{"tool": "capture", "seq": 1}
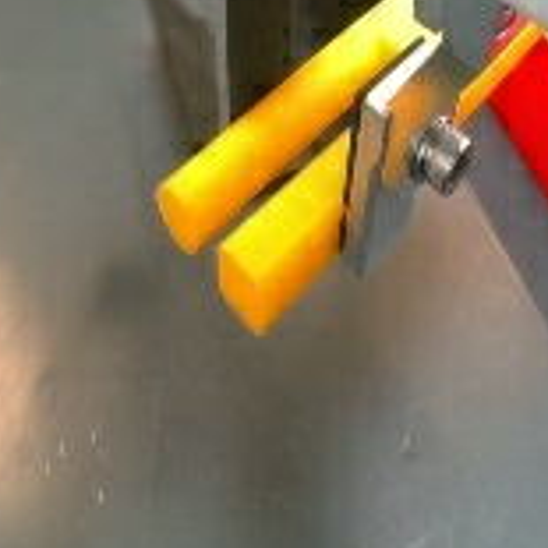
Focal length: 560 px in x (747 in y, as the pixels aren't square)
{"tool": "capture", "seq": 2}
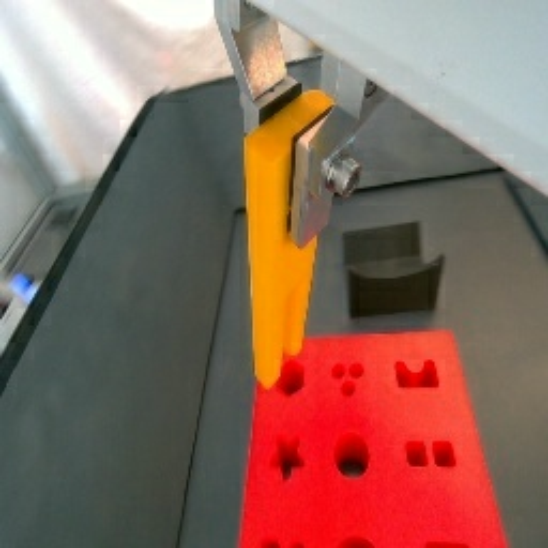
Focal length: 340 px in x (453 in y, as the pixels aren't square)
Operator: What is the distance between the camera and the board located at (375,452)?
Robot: 33.4 cm
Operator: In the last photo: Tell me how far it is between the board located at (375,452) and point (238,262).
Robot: 35.0 cm
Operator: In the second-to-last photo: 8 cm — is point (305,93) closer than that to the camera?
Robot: no
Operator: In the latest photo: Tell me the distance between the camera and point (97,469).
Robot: 34.6 cm
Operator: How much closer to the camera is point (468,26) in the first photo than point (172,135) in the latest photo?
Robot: 52.9 cm
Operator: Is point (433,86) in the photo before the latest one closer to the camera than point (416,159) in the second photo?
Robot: yes
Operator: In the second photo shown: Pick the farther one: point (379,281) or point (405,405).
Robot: point (379,281)
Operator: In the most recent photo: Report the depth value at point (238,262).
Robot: 60.6 cm
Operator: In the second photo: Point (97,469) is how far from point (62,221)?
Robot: 78.5 cm
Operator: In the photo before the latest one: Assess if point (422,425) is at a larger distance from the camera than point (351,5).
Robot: no
